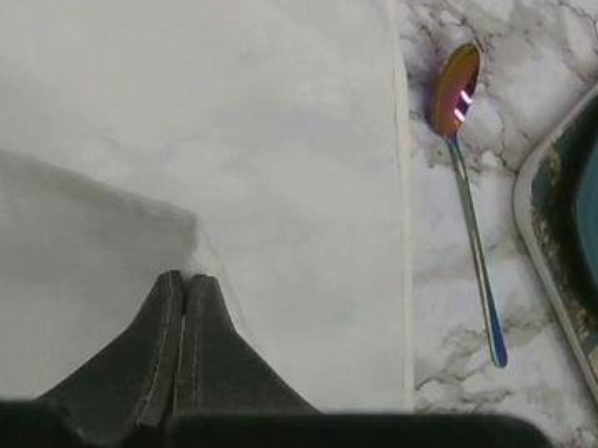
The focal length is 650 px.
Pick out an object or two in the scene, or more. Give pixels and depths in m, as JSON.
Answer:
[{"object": "tray", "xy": [547, 285], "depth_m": 0.454}, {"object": "spoon", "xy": [470, 219], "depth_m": 0.413}]

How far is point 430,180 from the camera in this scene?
390mm

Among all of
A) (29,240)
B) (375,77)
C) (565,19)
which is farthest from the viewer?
(565,19)

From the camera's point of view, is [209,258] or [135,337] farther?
[209,258]

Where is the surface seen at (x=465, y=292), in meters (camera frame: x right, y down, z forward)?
(0.101, 0.042, 0.417)

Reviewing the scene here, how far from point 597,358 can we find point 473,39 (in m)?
0.252

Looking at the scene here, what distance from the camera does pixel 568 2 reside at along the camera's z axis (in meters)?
0.452

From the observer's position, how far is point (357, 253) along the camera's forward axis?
14.26 inches

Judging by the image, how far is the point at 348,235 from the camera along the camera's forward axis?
0.358 metres

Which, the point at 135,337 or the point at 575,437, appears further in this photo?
the point at 575,437

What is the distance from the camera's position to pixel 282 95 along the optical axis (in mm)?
324

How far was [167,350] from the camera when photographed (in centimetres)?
9.8

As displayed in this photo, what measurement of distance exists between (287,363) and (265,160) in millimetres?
106

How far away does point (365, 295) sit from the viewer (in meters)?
0.369

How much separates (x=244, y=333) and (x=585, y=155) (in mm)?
255

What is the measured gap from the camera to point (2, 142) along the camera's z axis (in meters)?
0.247

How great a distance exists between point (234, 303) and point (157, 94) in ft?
0.352

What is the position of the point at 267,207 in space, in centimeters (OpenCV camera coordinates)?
(-1.6, -0.8, 32.5)
